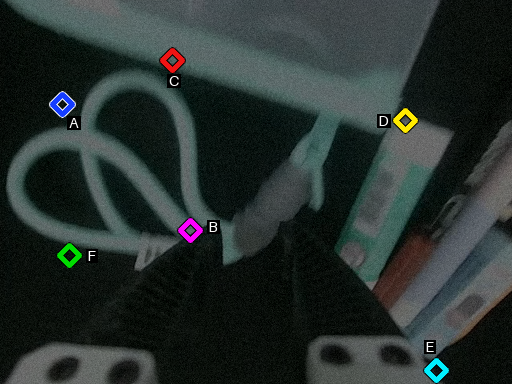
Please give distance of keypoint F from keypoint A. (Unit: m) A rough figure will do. 0.06
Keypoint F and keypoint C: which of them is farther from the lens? keypoint F
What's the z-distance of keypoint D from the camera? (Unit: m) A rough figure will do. 0.12
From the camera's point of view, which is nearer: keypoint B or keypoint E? keypoint B
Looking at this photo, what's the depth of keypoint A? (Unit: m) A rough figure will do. 0.13
